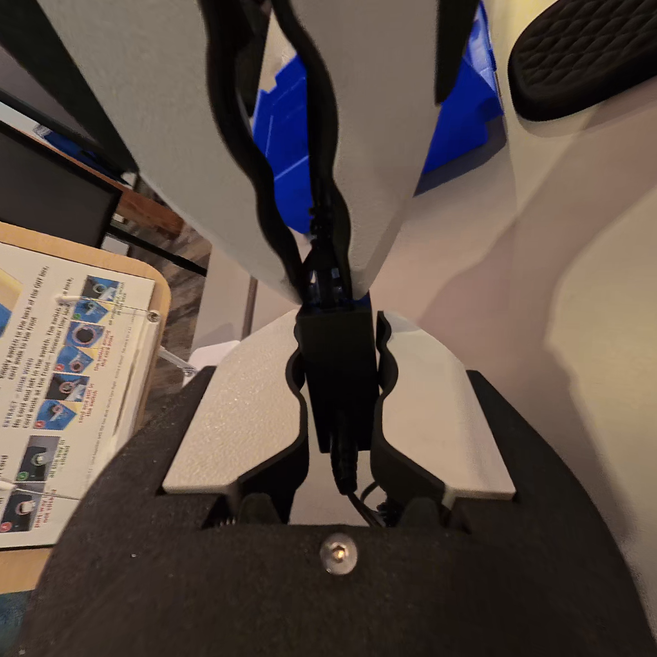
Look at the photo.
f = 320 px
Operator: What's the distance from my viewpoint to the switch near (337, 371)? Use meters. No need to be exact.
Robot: 0.10
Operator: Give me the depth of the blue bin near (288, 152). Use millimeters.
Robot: 496
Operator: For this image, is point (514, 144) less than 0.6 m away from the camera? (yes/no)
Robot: Yes.
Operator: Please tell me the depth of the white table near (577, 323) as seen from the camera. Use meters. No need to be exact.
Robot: 0.22
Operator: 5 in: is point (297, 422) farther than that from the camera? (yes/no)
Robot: No.
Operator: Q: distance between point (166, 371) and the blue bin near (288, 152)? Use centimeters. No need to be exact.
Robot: 225
